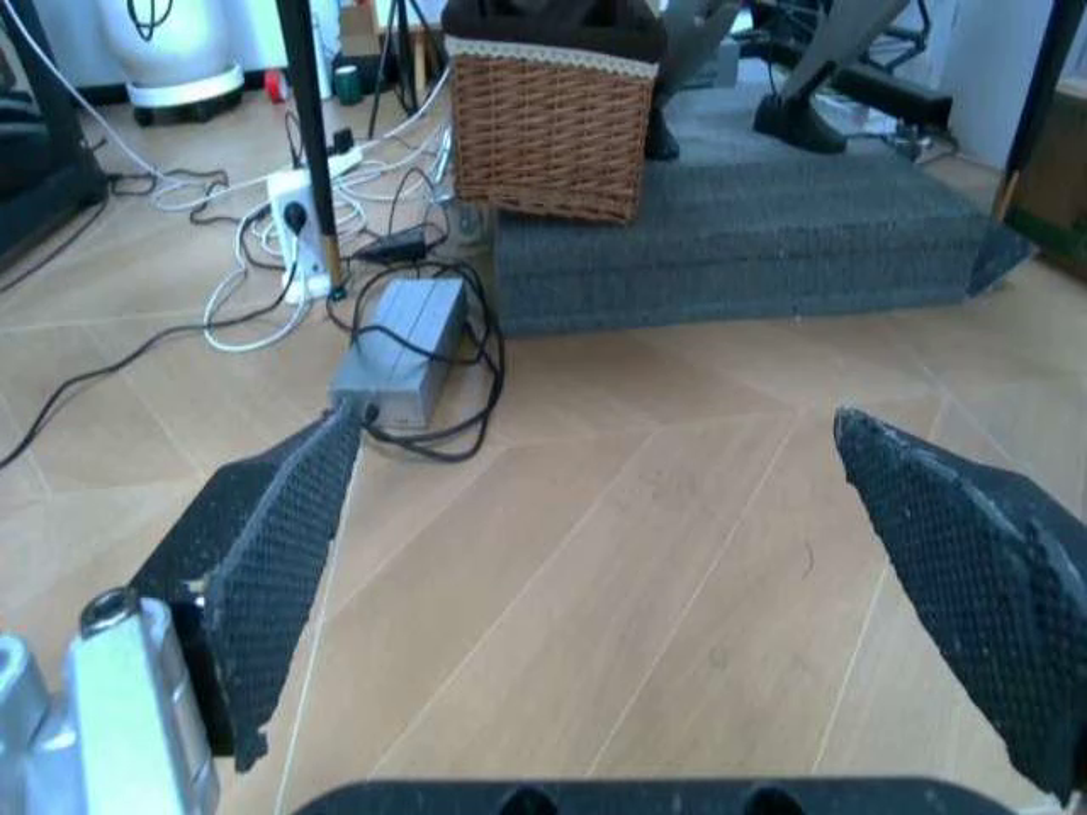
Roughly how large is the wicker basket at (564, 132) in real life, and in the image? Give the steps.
Actual span ≈ 28.4 cm
Endpoints: (456, 119), (643, 143)
Span in the image = sqrt((643 - 456)^2 + (143 - 119)^2) = 189 px
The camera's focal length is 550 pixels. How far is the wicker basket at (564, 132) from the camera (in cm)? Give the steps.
Distance = focal length * actual span / span in the image = 550 * 28.4 / 189 = 82.6 cm
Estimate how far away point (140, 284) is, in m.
1.12
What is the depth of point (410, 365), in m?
0.78
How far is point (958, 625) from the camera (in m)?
0.09
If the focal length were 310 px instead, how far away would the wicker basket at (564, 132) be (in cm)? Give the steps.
Distance = focal length * actual span / span in the image = 310 * 28.4 / 189 = 46.6 cm
